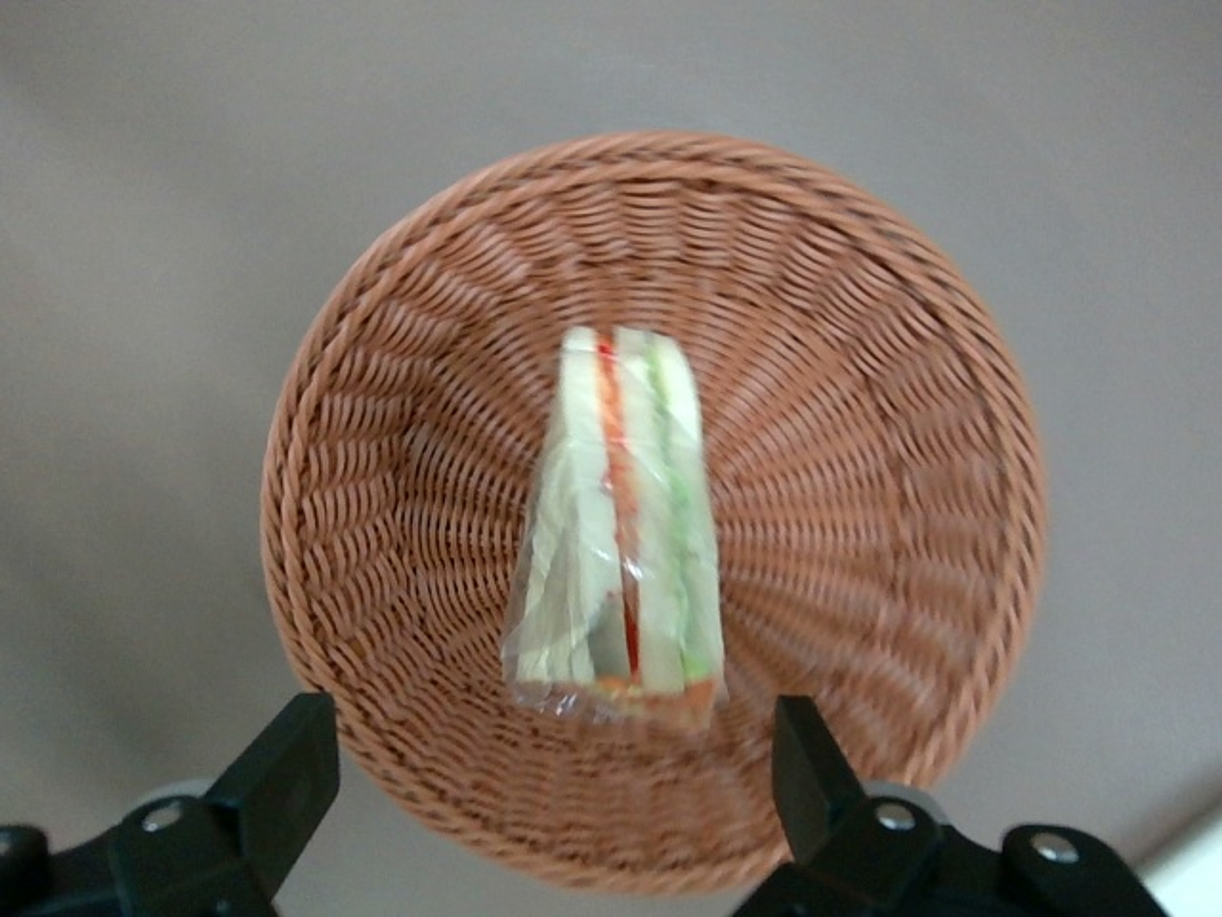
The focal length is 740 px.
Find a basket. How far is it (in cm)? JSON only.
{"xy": [380, 344], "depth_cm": 28.6}
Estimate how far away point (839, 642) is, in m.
0.320
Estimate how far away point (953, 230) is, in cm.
30.6
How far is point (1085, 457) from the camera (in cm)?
31.6
